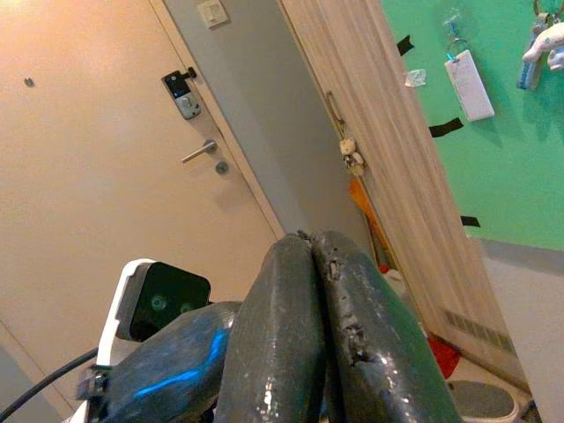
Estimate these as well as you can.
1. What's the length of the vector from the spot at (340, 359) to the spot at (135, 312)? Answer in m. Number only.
0.153
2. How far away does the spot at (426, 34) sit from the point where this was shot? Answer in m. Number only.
0.439
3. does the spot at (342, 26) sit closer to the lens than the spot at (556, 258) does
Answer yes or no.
no
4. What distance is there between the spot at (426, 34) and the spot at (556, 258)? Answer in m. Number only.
0.331
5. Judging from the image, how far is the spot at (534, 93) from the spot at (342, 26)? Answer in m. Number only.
0.554
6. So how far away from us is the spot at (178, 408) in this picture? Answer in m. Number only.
0.114
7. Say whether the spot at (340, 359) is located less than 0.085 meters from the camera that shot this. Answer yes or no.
yes
